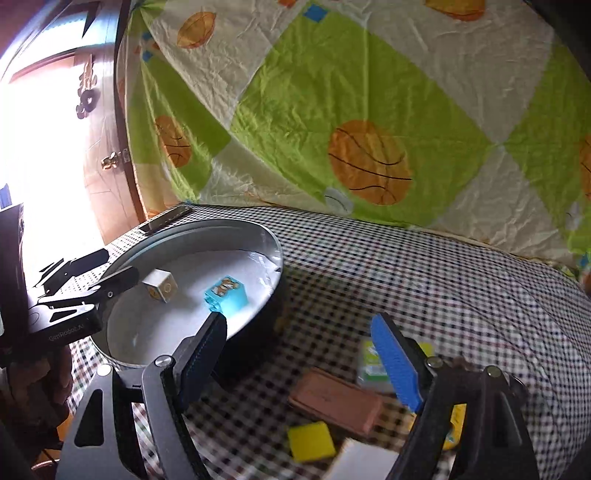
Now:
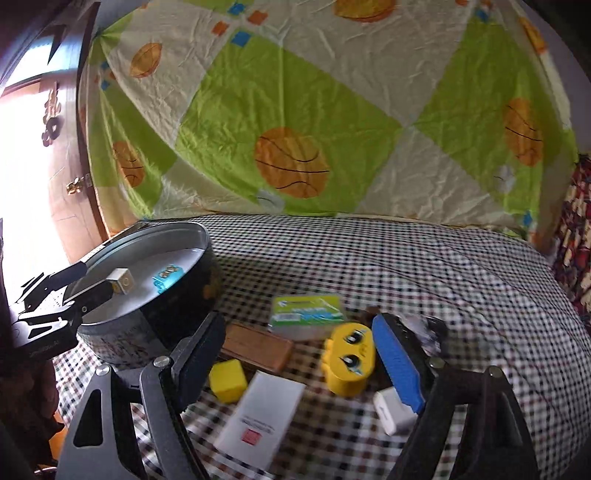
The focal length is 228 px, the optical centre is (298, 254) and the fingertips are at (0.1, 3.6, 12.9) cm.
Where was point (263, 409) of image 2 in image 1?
out of view
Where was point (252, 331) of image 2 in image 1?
[335, 381]
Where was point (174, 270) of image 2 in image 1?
[232, 287]
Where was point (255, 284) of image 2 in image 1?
[330, 311]
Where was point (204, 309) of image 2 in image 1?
[272, 343]
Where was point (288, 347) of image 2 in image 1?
[377, 404]
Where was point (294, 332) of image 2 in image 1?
[382, 383]
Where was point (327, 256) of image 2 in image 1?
[407, 280]
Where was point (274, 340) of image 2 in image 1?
[361, 393]
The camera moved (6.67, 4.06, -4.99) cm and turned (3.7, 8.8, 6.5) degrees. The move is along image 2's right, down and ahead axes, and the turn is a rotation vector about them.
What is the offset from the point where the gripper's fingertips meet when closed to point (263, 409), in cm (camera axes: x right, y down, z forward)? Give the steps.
Same point in image 1: out of view, so can't triangulate
Depth ≈ 13.5 cm
Right of the camera ≈ -2.5 cm
Down from the camera ≈ 11.2 cm
Offset = (right, down, depth) - fingertips = (-2.5, 11.2, 13.5) - (0.1, 3.6, 12.9) = (-2.6, 7.6, 0.6) cm
Would the fingertips close on that exact spot? no
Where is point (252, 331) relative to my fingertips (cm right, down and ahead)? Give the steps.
Same point in image 1: (335, 381)
Lens distortion: too large to triangulate
Depth ≈ 21.8 cm
Right of the camera ≈ -4.6 cm
Down from the camera ≈ 7.8 cm
Offset = (right, down, depth) - fingertips = (-4.6, 7.8, 21.8) - (0.1, 3.6, 12.9) = (-4.7, 4.2, 8.9) cm
Would the fingertips close on that exact spot? no
